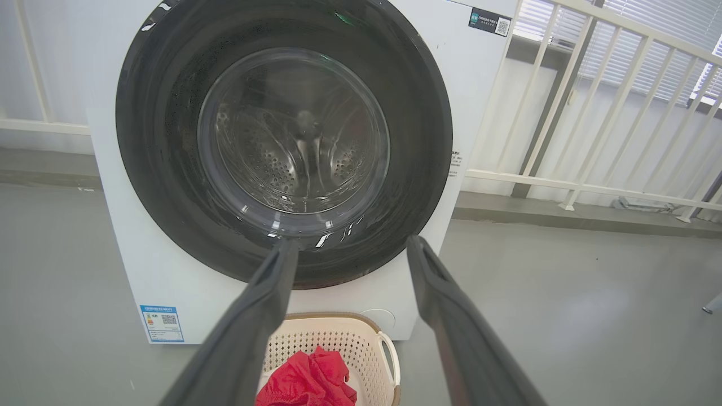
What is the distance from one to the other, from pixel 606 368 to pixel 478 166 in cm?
105.8

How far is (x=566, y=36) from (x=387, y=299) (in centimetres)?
154.4

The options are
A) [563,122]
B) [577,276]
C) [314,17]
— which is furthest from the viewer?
[563,122]

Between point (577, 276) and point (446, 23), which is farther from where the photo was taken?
point (577, 276)

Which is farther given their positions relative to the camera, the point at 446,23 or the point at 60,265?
the point at 60,265

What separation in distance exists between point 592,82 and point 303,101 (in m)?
1.628

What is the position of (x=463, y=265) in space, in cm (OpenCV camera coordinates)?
(38.1, 25.5, 103.2)

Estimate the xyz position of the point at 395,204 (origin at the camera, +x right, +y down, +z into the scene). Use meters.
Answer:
(0.056, 0.011, 0.464)

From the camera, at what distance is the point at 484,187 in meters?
1.635

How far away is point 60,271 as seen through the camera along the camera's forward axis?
710mm

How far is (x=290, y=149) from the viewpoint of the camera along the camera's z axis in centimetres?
47.1

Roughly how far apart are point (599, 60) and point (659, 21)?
1.353 ft

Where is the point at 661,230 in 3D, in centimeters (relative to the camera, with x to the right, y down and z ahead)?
(170.3, 18.2, 148.2)

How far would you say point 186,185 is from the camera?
405mm

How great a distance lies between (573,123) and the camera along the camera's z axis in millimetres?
1450

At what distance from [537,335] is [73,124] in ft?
6.013

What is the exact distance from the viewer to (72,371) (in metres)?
0.490

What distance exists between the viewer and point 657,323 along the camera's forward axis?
84.7cm

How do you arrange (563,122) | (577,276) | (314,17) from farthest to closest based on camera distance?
(563,122) → (577,276) → (314,17)

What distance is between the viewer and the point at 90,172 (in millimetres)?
1126

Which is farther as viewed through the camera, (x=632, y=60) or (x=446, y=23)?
(x=632, y=60)

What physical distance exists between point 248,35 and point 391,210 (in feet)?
1.069

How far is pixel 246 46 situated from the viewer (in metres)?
0.348
